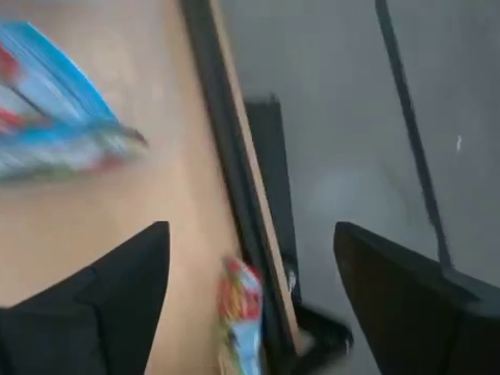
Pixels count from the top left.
(1) How far away along the pointing direction is the loose bar near (240, 311) from the gripper fingertips? I need it in millimetres. A rough figure will do.
Solution: 127 millimeters
